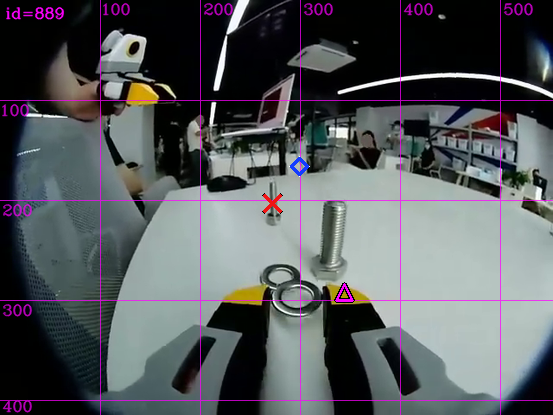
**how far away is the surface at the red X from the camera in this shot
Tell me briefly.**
Maybe 10.0 inches.

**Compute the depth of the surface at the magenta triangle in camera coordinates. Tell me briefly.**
3.7 inches or so.

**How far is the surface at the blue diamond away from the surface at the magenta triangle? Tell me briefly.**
Close to 90.1 inches.

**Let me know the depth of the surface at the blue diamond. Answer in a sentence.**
That's 91.0 inches.

